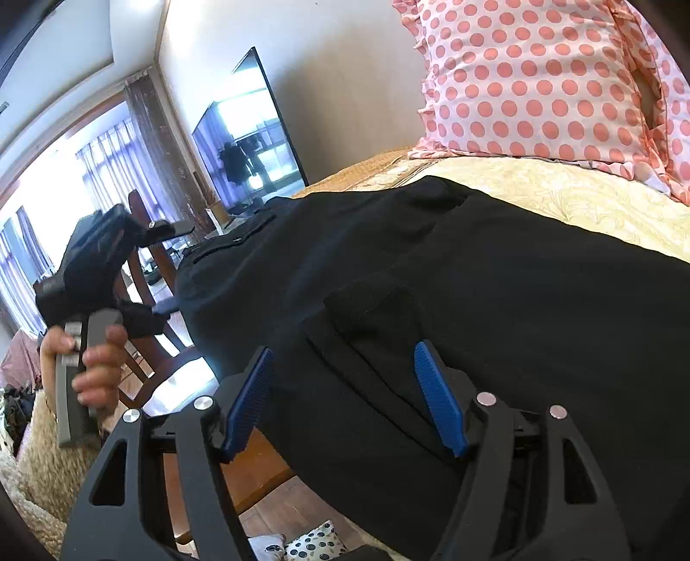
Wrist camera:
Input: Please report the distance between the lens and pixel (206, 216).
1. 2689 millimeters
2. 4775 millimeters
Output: 1
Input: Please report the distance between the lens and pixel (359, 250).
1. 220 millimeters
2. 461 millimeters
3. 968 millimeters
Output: 1
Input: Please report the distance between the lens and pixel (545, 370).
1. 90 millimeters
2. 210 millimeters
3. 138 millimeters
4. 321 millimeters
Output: 1
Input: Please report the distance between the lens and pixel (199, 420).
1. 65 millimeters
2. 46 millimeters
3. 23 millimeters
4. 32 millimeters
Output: 1
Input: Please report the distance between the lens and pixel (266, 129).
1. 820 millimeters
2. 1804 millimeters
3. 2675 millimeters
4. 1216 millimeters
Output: 1
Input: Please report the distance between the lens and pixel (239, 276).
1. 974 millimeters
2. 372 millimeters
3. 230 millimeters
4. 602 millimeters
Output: 3
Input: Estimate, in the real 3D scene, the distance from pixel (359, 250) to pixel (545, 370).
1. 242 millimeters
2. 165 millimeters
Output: 2
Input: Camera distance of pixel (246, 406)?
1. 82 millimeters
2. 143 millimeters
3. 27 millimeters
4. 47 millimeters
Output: 1
